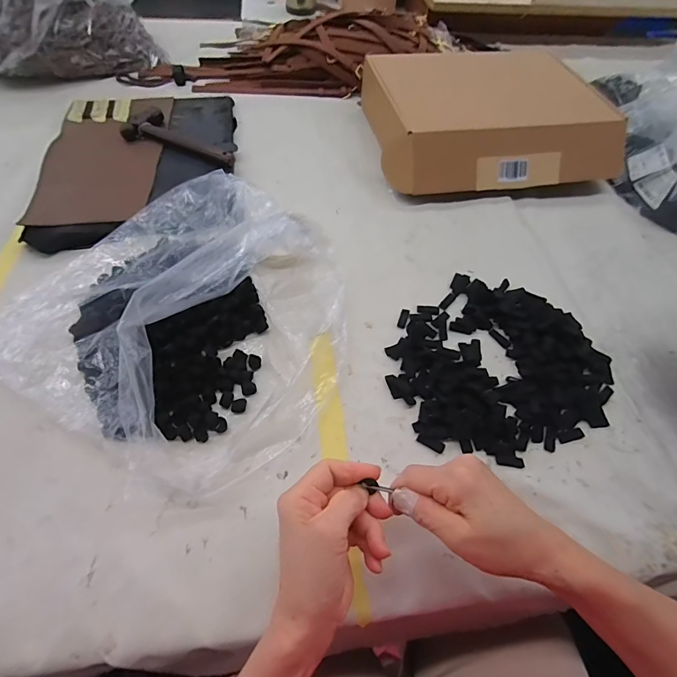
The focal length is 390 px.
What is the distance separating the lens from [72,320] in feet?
1.37

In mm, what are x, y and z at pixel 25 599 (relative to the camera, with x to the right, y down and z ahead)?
(-230, 192, 284)

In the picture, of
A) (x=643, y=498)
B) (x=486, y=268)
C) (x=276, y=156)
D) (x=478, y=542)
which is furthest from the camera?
(x=276, y=156)

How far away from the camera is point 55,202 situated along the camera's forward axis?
52.3 cm

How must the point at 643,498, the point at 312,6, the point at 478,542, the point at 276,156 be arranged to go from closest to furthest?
the point at 478,542
the point at 643,498
the point at 276,156
the point at 312,6

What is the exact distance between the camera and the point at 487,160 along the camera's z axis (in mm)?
574

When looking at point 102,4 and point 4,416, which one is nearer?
point 4,416

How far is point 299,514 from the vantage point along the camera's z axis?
251 millimetres

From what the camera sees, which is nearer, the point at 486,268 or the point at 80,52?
the point at 486,268

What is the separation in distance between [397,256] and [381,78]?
1.110 ft

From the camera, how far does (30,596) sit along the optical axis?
284mm

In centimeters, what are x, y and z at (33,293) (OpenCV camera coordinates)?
(-33.8, -5.0, 42.7)

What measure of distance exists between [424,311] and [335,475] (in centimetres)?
24.9

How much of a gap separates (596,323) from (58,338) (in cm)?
61.3

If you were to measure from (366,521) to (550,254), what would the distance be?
44.8 centimetres

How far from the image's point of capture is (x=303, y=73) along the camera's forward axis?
770 millimetres

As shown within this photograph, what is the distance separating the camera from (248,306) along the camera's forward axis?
17.17 inches

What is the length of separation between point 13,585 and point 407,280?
468 millimetres

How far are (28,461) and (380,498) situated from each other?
0.31 meters

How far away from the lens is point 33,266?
0.46 meters

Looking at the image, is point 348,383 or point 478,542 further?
point 348,383

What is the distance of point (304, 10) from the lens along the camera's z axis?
3.504 feet

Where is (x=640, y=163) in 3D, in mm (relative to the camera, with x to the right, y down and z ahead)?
(518, -301, 662)
